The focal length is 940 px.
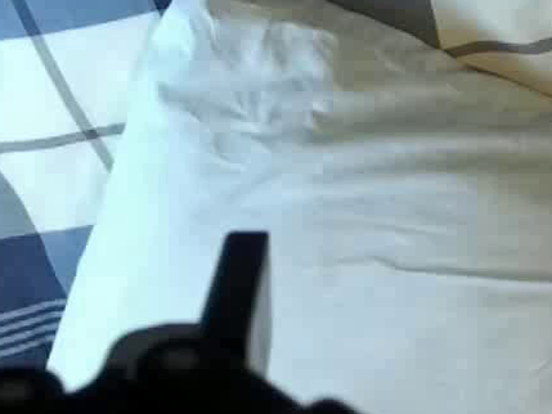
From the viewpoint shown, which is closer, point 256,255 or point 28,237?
point 256,255

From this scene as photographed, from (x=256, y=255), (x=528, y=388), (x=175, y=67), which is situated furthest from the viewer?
(x=528, y=388)

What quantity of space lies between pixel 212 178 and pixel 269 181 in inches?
1.38

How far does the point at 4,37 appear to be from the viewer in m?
0.58

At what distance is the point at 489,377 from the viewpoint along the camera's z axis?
628mm

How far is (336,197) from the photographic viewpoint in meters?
0.58

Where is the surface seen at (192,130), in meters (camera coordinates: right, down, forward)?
(-0.050, -0.046, 0.570)

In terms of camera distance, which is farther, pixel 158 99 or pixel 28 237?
pixel 28 237

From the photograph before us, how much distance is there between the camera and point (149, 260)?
0.62 meters

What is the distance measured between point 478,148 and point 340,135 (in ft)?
0.28

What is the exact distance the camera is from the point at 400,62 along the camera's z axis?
0.55m

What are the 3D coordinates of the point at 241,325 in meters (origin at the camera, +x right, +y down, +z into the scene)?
(-0.004, 0.016, 0.128)

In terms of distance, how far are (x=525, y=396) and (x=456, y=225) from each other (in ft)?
0.46

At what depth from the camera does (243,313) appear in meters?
0.13

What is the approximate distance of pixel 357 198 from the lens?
1.892ft

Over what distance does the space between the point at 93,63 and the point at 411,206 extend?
8.44 inches

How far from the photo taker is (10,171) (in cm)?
64.1

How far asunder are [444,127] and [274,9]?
0.12 meters

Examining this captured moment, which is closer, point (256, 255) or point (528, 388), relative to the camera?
point (256, 255)

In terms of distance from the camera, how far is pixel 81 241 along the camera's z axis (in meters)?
0.67

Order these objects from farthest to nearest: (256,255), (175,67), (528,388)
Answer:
(528,388)
(175,67)
(256,255)

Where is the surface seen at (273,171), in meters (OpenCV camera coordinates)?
(-0.001, -0.022, 0.575)

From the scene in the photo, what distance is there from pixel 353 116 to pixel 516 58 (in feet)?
0.35
